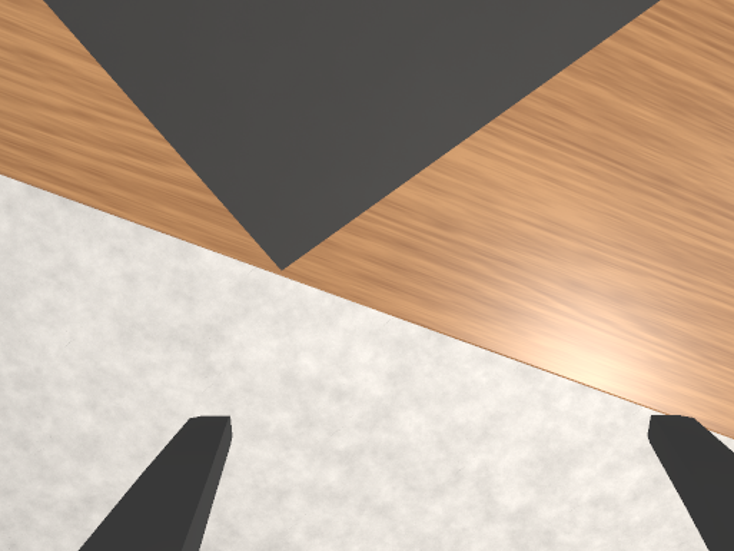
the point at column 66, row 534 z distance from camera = 1540 millimeters.
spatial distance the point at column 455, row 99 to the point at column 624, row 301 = 133 millimeters.
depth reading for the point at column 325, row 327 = 1326 millimeters.
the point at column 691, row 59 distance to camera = 289 millimeters.
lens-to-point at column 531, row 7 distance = 279 millimeters.
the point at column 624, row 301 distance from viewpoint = 337 millimeters.
